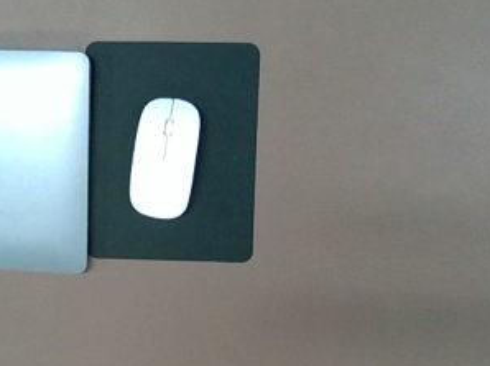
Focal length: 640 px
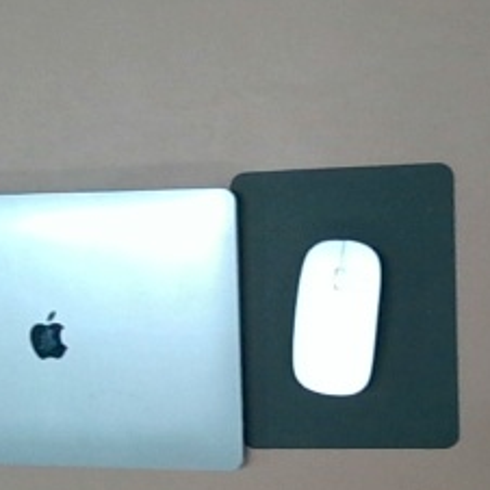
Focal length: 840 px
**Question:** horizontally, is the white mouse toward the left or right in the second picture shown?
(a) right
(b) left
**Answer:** a

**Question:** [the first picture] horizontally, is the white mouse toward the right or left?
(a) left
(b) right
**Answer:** a

